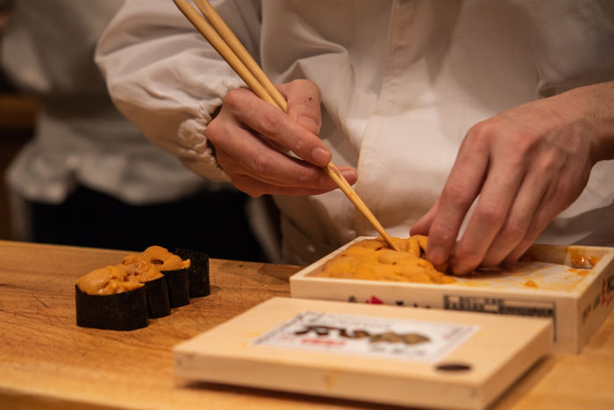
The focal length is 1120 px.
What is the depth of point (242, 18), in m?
0.98
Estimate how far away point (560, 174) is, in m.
0.72
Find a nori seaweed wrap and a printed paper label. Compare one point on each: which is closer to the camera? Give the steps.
Nori seaweed wrap: at (110, 300), depth ≈ 72.4 cm
Printed paper label: at (368, 336), depth ≈ 63.5 cm
Comparison: 63.5 < 72.4
Closer to the camera: printed paper label
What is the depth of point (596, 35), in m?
0.80
